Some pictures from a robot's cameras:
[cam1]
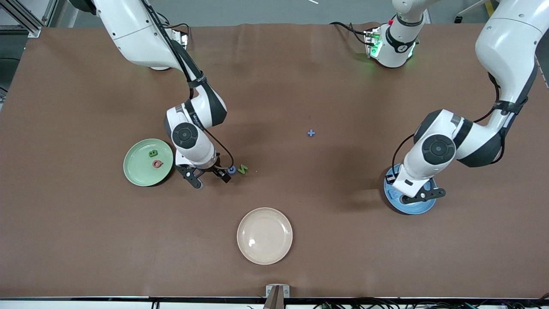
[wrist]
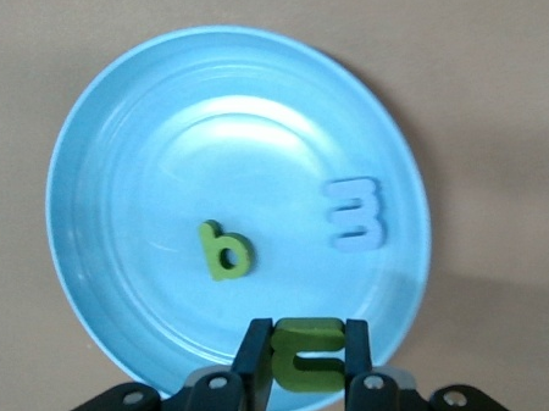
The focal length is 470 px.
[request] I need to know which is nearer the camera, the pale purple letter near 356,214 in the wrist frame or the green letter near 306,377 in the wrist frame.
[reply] The green letter.
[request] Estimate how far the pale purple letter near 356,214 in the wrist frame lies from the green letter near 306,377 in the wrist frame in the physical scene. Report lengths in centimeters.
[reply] My estimate is 10.0 cm.
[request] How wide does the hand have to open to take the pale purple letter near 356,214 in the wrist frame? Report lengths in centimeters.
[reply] Just about 2.7 cm.
